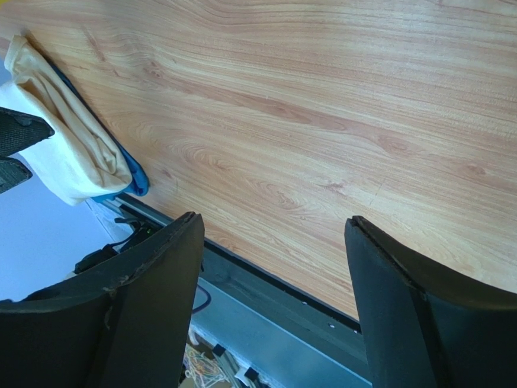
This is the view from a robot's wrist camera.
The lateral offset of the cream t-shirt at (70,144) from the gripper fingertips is 10.1 inches to the left.
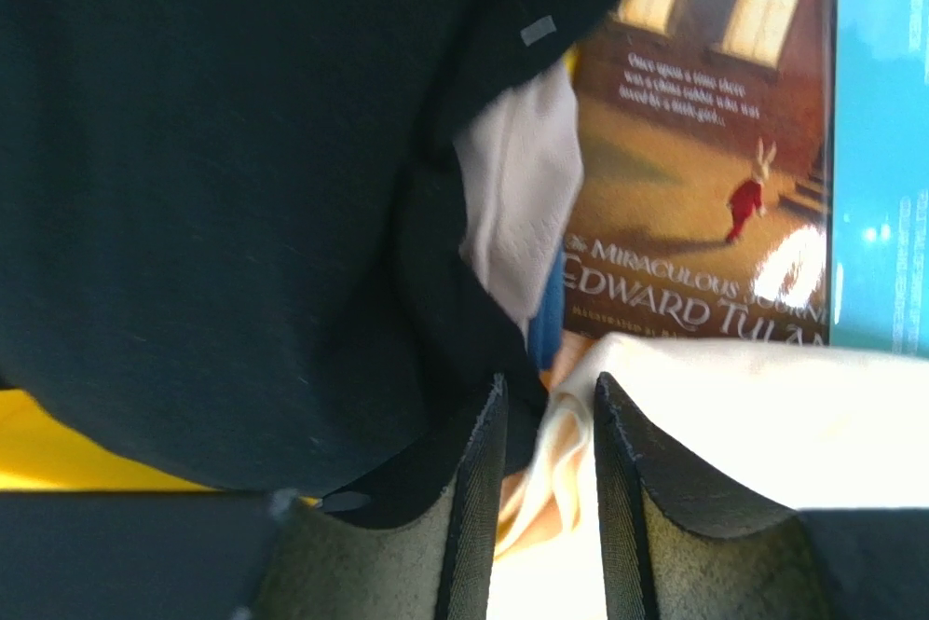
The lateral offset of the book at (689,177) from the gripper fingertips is 1.8 inches to the right.
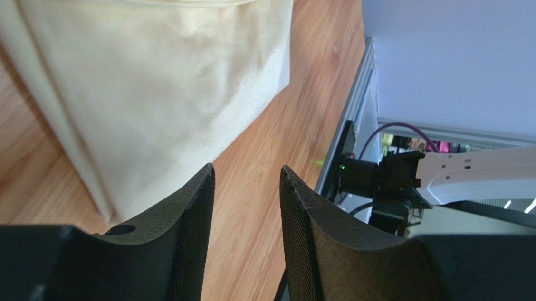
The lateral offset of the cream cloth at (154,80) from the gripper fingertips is 2.0 inches to the left.
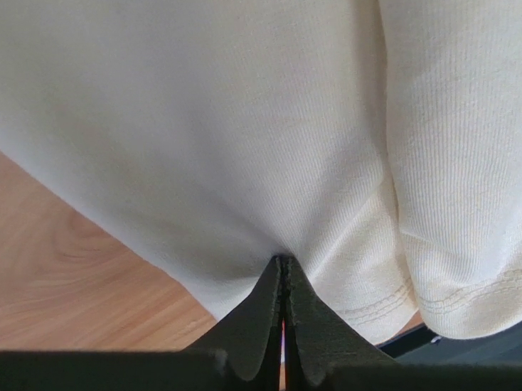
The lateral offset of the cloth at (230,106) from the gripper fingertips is 0.4 inches to the left.
